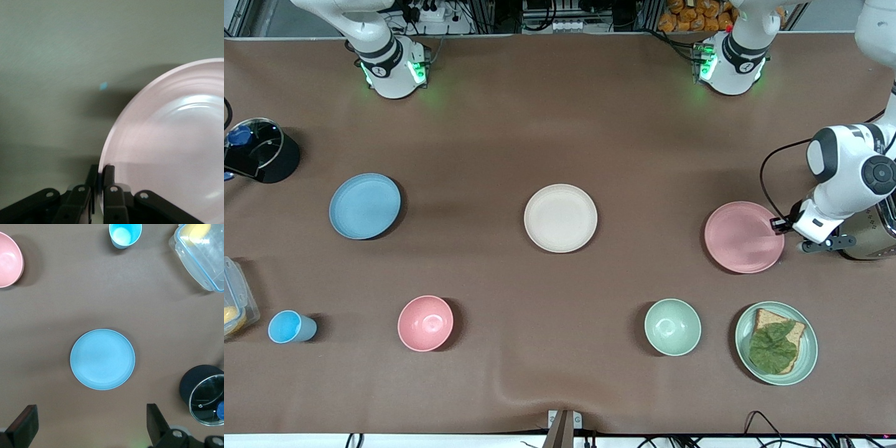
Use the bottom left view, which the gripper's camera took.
Q: Is the gap between the fingertips and the blue plate at (101, 359) smaller than 9.8 inches?
A: No.
